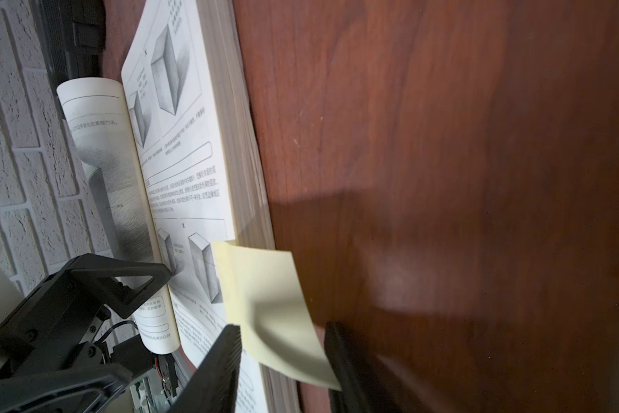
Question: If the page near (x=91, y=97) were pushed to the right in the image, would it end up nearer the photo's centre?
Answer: yes

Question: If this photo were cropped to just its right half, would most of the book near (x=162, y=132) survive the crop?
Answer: no

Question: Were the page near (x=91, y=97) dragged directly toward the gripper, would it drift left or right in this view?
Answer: right

